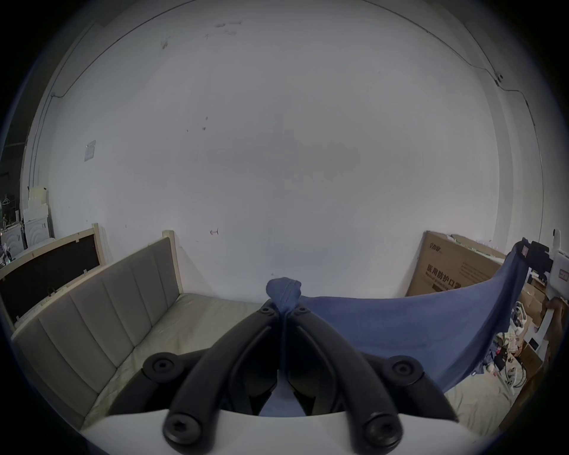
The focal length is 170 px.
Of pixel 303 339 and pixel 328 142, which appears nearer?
pixel 303 339

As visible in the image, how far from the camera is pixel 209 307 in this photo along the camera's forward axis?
796mm

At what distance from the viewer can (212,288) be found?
91.0cm

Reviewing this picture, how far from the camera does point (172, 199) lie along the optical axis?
2.587ft

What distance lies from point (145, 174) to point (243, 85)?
29.51 inches

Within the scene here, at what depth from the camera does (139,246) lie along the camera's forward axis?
843mm

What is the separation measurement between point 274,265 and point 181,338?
595mm

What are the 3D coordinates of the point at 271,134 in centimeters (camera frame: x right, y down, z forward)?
(-6.3, -44.9, 72.4)

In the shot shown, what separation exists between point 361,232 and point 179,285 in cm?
111.1

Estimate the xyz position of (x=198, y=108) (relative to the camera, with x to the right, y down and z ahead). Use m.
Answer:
(-0.463, -0.645, 0.677)

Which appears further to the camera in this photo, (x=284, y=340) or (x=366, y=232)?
(x=366, y=232)

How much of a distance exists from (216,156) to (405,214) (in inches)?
42.18

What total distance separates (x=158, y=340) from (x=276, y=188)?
901 mm

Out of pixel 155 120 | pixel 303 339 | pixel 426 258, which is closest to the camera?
pixel 303 339

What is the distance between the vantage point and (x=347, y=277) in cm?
89.4

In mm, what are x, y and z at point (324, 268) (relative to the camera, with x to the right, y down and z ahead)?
(218, 216, 878)

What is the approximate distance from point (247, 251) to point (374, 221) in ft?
2.280

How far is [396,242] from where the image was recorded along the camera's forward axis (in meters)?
0.847

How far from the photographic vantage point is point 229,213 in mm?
813

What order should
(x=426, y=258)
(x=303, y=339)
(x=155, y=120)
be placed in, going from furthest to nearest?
1. (x=426, y=258)
2. (x=155, y=120)
3. (x=303, y=339)

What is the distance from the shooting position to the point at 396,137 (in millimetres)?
706

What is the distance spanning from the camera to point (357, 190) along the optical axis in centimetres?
78.2

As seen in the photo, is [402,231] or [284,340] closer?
[284,340]
